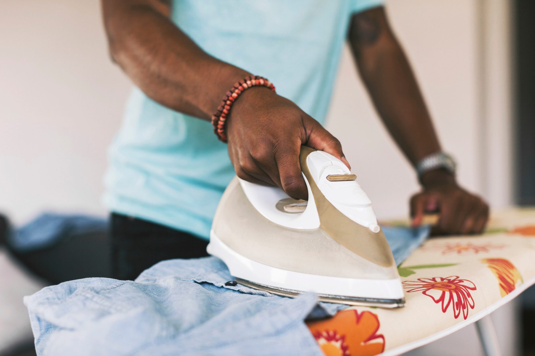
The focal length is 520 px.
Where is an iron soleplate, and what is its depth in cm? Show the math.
Pixel: (327, 296)
Endpoints: (234, 278), (403, 306)
Span in pixels = √((403 − 234)² + (306 − 278)²) = 171 px
Real span ≈ 16.6 cm
Depth = focal length × real span ÷ span in pixels = 520 × 16.6 ÷ 171 = 50.5 cm
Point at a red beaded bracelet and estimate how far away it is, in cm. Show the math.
Pixel: (231, 100)
Endpoints: (213, 131), (257, 75)
Span in pixels = √((257 − 213)² + (131 − 75)²) = 71 px
Real span ≈ 8.1 cm
Depth = focal length × real span ÷ span in pixels = 520 × 8.1 ÷ 71 = 59.3 cm
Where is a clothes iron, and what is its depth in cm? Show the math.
Pixel: (307, 237)
Endpoints: (218, 210), (396, 266)
Span in pixels = √((396 − 218)² + (266 − 210)²) = 187 px
Real span ≈ 19.2 cm
Depth = focal length × real span ÷ span in pixels = 520 × 19.2 ÷ 187 = 53.4 cm
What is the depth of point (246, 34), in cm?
82.1
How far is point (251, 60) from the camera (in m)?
0.828
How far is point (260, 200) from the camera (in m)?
0.605
